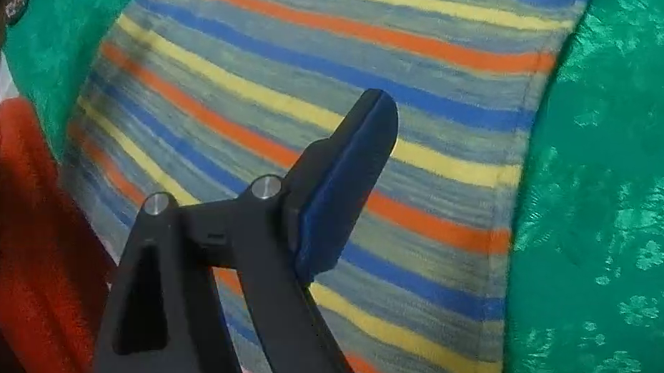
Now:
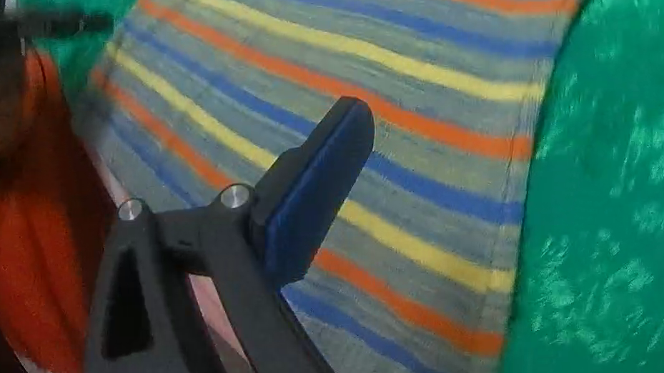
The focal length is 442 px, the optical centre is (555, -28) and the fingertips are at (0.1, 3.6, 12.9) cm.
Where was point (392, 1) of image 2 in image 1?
[348, 54]
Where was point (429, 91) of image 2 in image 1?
[395, 171]
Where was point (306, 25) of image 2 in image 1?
[261, 84]
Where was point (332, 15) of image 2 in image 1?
[286, 72]
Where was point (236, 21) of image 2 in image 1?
[194, 75]
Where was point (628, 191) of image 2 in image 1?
[616, 278]
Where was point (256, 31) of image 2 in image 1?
[214, 89]
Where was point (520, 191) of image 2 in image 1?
[501, 286]
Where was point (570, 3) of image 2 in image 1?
[546, 59]
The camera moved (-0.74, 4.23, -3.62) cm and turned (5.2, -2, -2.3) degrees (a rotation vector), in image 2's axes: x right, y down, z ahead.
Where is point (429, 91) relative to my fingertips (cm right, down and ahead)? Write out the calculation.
In image 1: (395, 171)
Lens distortion: too large to triangulate
Estimated depth ≈ 20.3 cm
Right of the camera ≈ -6.2 cm
Down from the camera ≈ 5.8 cm
From the fingertips = (right, down, depth) - fingertips = (-6.2, 5.8, 20.3) - (0.1, 3.6, 12.9) = (-6.3, 2.2, 7.4) cm
Would the fingertips close on that exact spot? no
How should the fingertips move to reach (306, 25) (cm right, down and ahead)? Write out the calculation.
In image 1: (261, 84)
Lens distortion: too large to triangulate
Estimated depth ≈ 24.0 cm
Right of the camera ≈ -15.4 cm
Down from the camera ≈ 3.2 cm
From the fingertips = (right, down, depth) - fingertips = (-15.4, 3.2, 24.0) - (0.1, 3.6, 12.9) = (-15.5, -0.4, 11.1) cm
Would the fingertips close on that exact spot? no
